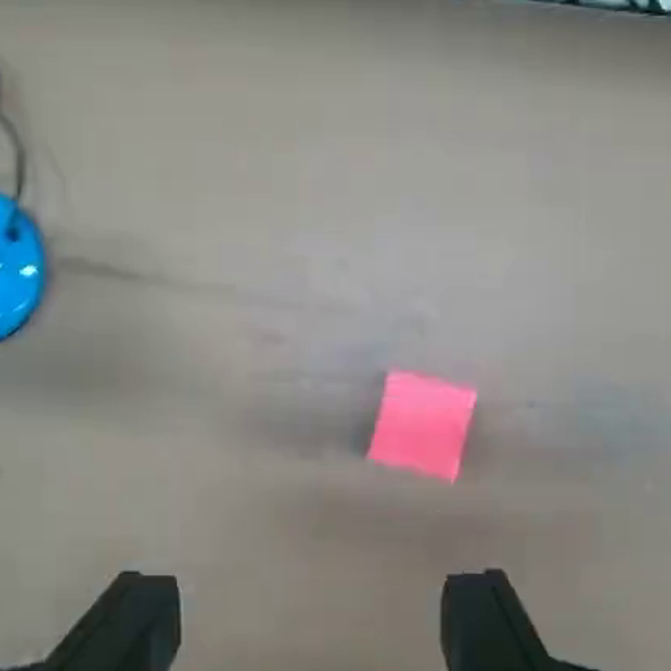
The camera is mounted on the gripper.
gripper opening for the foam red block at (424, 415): 5.9 centimetres
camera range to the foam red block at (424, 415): 40.5 centimetres
